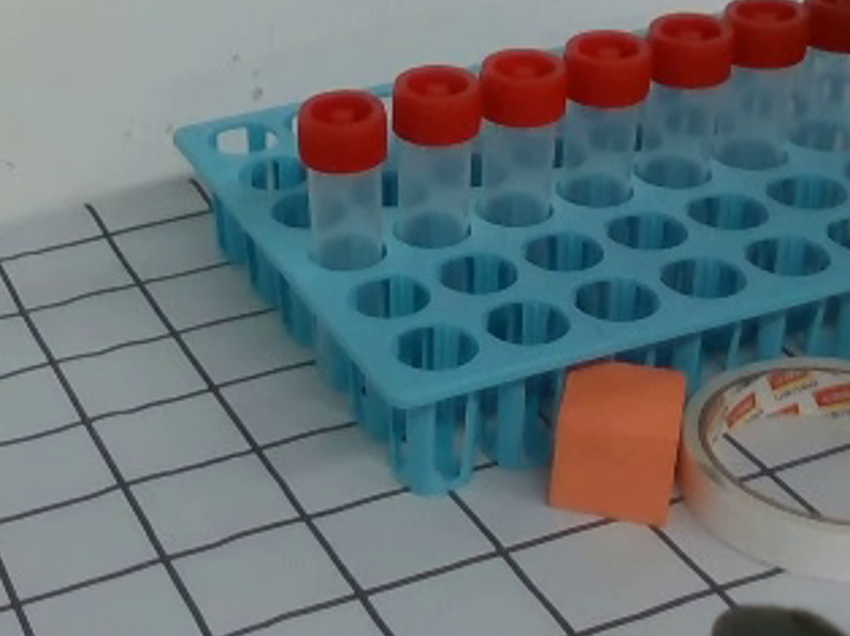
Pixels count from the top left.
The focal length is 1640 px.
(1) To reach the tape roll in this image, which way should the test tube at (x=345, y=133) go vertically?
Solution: down
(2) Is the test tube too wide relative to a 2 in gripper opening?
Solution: no
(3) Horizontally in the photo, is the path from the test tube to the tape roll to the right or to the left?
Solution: right
